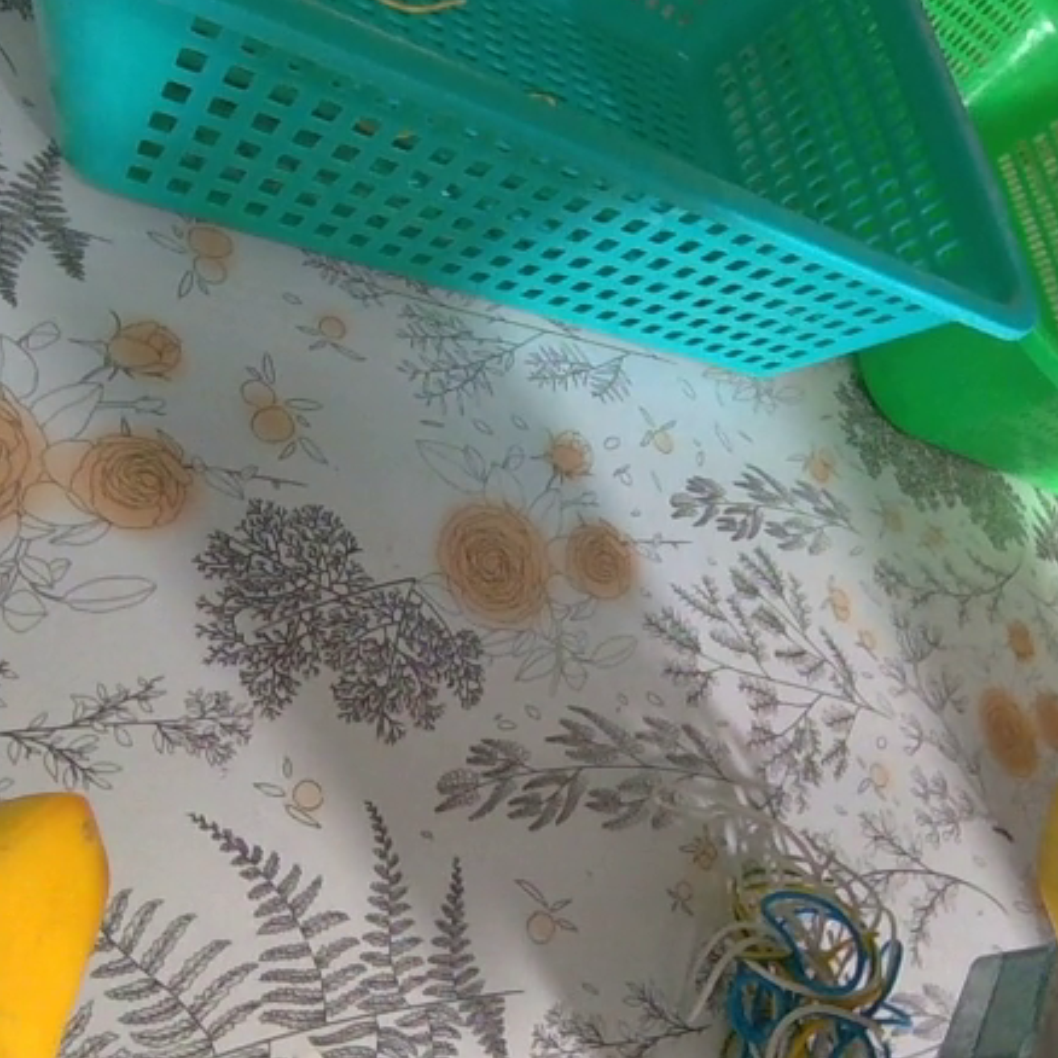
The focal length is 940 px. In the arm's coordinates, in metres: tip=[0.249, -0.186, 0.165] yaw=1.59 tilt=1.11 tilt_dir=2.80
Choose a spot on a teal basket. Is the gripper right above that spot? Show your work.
Teal basket: pixel (496, 175)
Where the gripper would land: (165, 954)
Gap right in the image ≈ 0.029 m
Gap up in the image ≈ 0.182 m
Image right, in the arm's axes = (cos(yaw), sin(yaw)) = (cos(1.59), sin(1.59)) = (-0.019, 1.000)
Image up, in the arm's axes = (-sin(yaw), cos(yaw)) = (-1.000, -0.019)
Move = gap right * image right + gap up * image up = 0.029 * (-0.019, 1.000) + 0.182 * (-1.000, -0.019) = (-0.183, 0.026) m
New position = tip + move = (0.249, -0.186) + (-0.183, 0.026) = (0.066, -0.160) m
Distance to move = sqrt((-0.183)^2 + 0.026^2) = 0.185 m
Lined up (within 0.02 m)? 0.185 >= 0.02, so no
